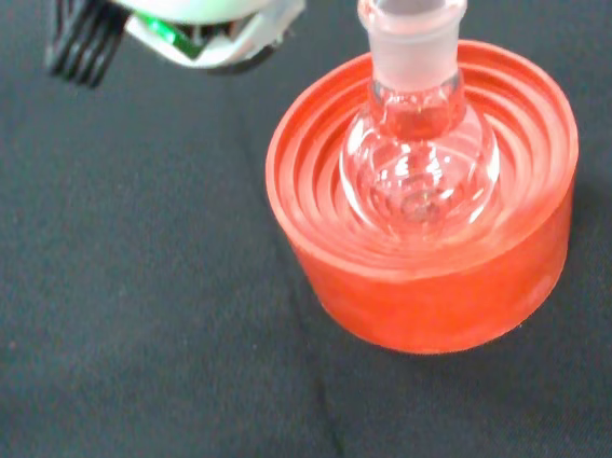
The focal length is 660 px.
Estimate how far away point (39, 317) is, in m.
0.257
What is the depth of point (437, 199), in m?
0.200
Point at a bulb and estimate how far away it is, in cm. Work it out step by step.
Position in the image: (421, 151)
Endpoints: (353, 120), (485, 120)
Apparent span = 485 - 353 = 132 px
Physical span ≈ 4.0 cm
Distance from the camera = focal length × physical span / apparent span = 660 × 4.0 / 132 = 20.0 cm
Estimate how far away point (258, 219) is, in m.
0.261
